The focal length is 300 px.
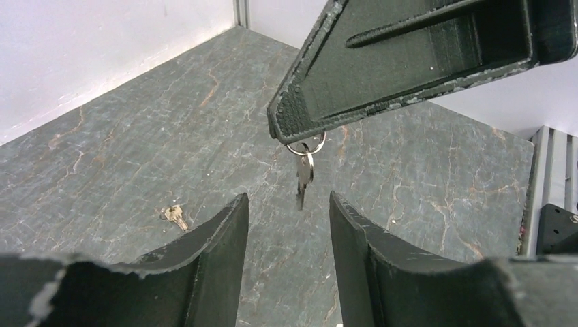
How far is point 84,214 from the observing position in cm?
38.3

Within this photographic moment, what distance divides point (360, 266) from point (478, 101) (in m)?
0.632

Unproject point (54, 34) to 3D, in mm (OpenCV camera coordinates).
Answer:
(-378, -206, 462)

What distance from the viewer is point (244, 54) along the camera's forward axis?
0.664 metres

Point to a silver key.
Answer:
(305, 175)

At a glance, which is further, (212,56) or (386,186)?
(212,56)

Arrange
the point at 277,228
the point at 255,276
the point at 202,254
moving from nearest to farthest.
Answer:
1. the point at 202,254
2. the point at 255,276
3. the point at 277,228

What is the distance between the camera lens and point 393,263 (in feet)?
0.215

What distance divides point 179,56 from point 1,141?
34.3cm

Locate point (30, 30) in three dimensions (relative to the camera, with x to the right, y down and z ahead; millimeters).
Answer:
(-392, -199, 436)

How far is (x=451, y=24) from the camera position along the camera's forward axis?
0.297ft

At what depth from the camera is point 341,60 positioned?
92mm

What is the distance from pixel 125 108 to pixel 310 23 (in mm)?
437

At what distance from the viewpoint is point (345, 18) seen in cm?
9.0

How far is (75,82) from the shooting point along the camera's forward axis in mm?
517

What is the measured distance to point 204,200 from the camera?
40.8 cm

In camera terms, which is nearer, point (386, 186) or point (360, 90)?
point (360, 90)
